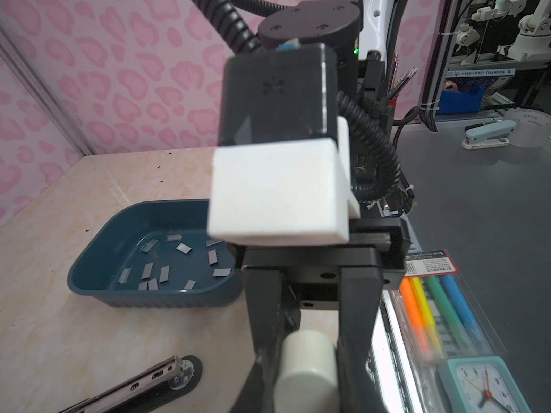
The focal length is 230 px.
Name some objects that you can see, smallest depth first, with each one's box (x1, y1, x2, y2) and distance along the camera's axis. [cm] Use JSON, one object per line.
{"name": "blue plastic tray", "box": [68, 200, 243, 307], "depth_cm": 43.8}
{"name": "blue storage bin", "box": [436, 85, 485, 115], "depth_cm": 66.4}

